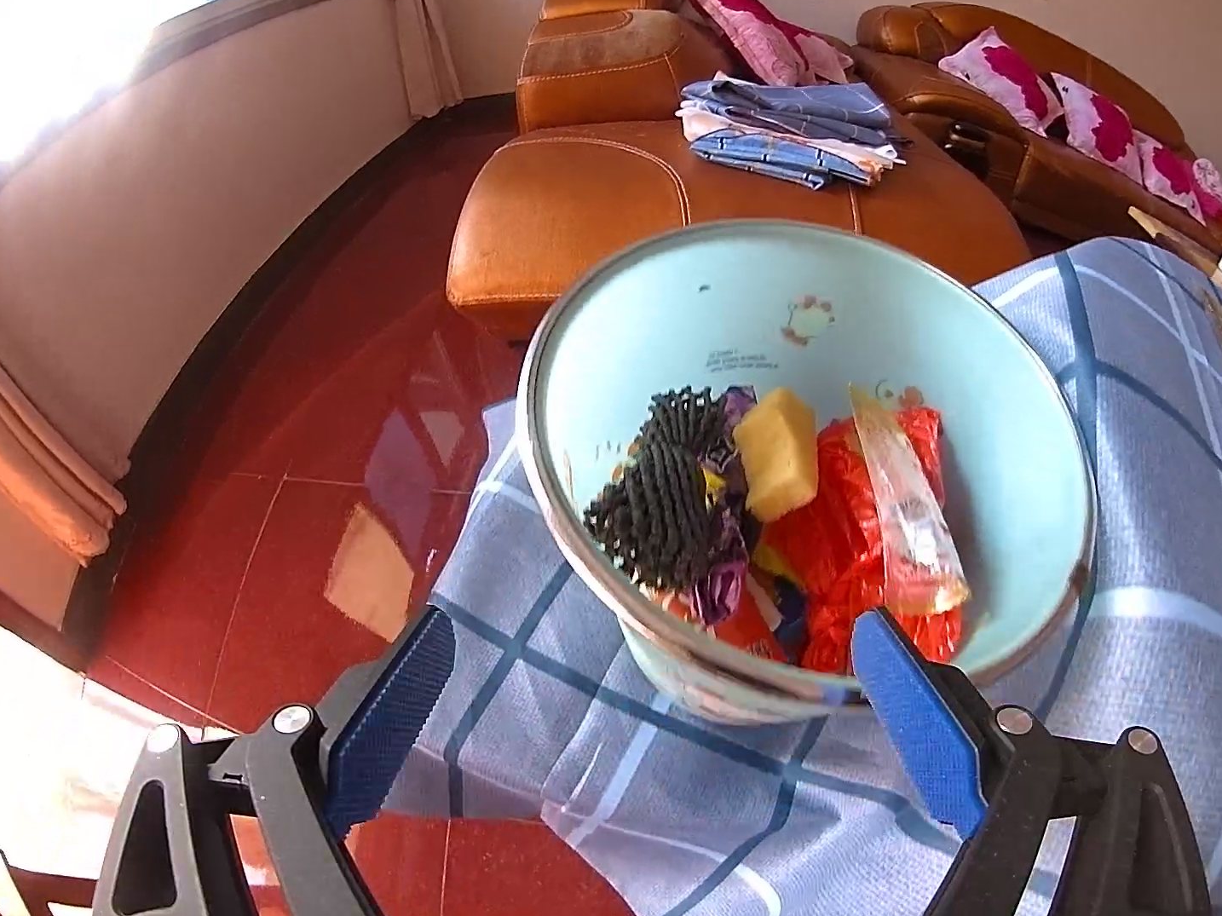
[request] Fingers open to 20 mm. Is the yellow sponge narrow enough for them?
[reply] No.
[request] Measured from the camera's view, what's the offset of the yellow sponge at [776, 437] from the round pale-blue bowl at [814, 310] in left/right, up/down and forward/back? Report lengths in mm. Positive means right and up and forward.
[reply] (-32, -71, -37)
